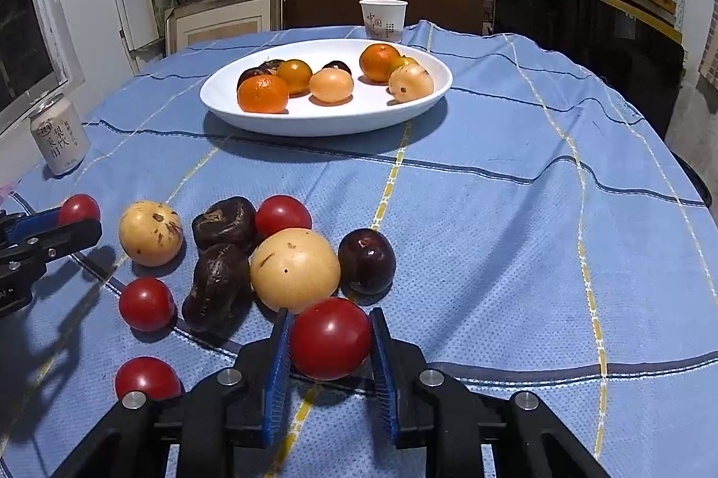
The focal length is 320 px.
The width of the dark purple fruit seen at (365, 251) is three centimetres.
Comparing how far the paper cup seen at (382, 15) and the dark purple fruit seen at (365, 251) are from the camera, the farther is the paper cup.
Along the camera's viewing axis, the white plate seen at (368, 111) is twenty-one centimetres out.
